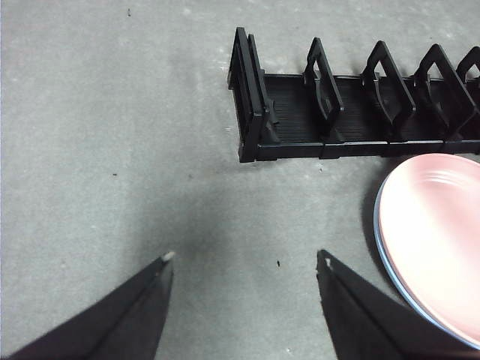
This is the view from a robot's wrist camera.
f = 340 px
<question>The pink plate @ (429, 208), left of the hand or right of it?</question>
<answer>right</answer>
<question>The rack @ (316, 112), relative to the gripper: left side or right side?</question>
<answer>right</answer>
<question>How far above or below the gripper's pointing line is the rack @ (316, 112) in the wrist camera image, in centimeters? Use signs: + is down.</question>
<answer>-0.4</answer>
<question>How far forward is the rack @ (316, 112), measured from the fingertips along where the gripper points, in centimeters?</question>
<answer>30.8</answer>
